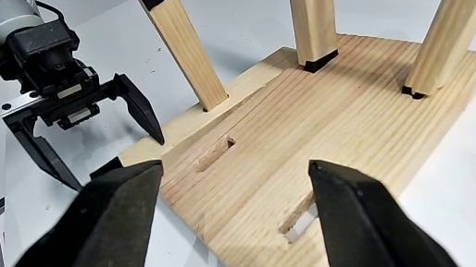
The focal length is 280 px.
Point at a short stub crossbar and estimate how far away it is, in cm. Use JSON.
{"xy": [179, 33], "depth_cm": 21.8}
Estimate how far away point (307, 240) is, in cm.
14.7
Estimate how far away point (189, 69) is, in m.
0.237
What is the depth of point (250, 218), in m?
0.165
